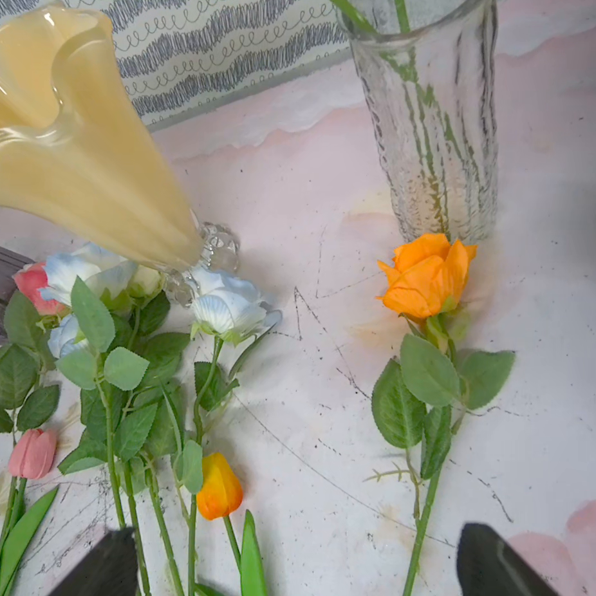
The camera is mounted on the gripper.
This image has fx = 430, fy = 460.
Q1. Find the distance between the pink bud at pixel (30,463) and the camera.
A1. 409 mm.

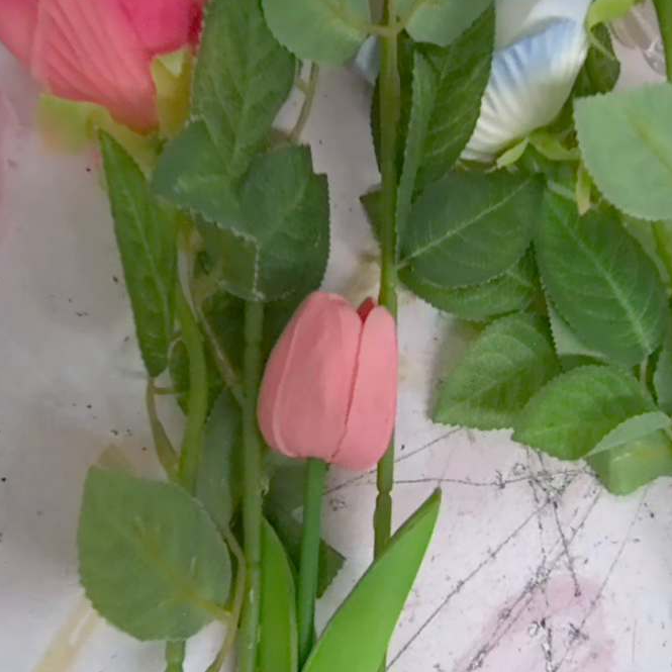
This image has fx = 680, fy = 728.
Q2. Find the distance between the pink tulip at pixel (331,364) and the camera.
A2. 173 mm.

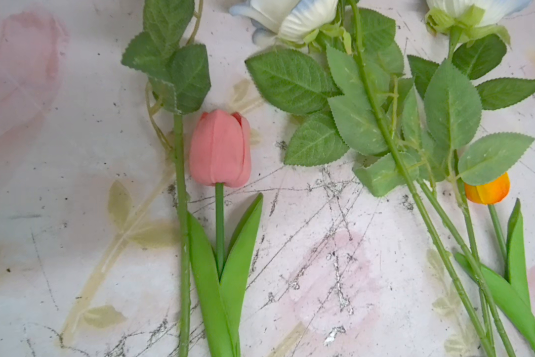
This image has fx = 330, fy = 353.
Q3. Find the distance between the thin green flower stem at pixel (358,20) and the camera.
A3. 239 mm.

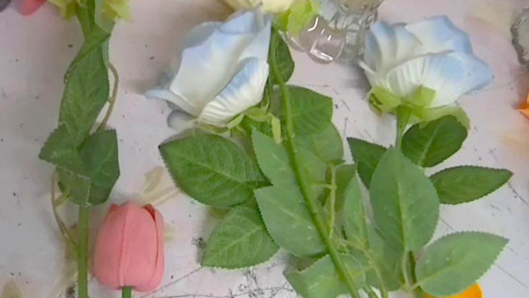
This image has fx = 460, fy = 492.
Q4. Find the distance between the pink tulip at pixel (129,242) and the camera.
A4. 228 mm.

